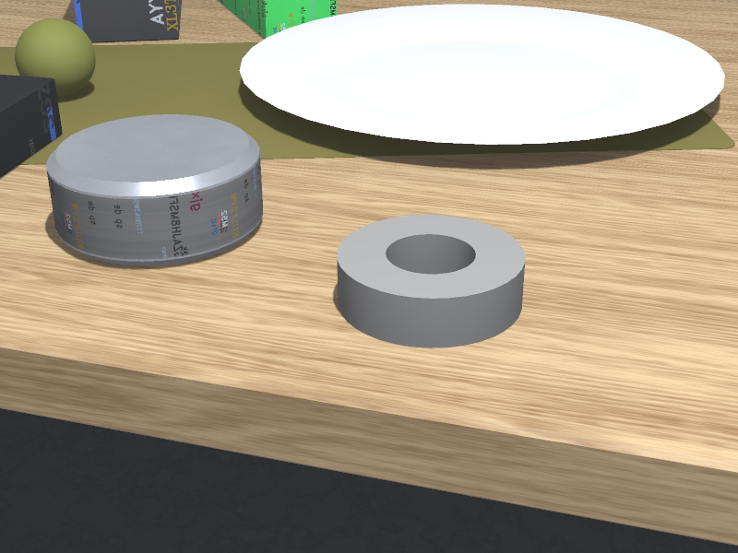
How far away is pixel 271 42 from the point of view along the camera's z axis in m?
0.650

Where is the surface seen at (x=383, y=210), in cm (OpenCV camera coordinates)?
(0.6, -2.8, 46.5)

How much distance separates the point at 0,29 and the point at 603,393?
553 millimetres

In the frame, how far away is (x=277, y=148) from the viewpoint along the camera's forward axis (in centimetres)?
53.0

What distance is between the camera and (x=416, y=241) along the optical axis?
0.400 meters

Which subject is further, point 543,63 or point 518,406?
point 543,63

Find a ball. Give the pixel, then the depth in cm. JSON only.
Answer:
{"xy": [56, 54], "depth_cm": 57.6}

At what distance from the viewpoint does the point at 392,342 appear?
14.44 inches

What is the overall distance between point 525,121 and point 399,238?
0.597ft

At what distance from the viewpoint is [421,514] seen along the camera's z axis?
1.630 meters

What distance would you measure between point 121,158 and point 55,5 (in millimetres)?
422

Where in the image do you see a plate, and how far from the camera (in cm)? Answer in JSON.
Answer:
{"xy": [482, 74], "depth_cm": 62.4}

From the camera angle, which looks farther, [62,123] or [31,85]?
[62,123]

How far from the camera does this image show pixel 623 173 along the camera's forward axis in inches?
19.69

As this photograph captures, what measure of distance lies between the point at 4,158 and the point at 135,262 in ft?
0.410

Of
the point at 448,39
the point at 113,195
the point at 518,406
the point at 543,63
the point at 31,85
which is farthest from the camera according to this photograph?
the point at 448,39

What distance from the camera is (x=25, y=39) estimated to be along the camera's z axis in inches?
22.82

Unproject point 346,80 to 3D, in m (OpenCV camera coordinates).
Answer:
(-0.013, -0.111, 0.614)

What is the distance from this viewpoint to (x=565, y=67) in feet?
2.080
